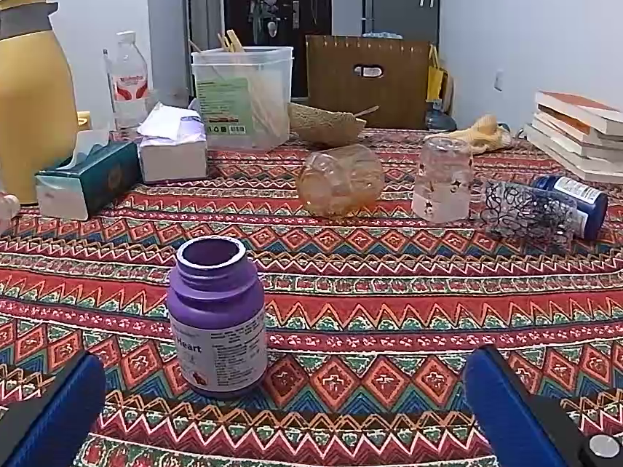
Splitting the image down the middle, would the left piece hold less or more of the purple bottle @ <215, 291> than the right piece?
more

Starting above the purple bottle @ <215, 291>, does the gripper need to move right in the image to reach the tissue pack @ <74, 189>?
no

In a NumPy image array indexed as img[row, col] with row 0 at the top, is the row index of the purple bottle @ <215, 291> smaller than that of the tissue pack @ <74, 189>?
no

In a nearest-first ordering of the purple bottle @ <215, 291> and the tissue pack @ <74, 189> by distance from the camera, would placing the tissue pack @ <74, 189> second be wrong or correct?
correct

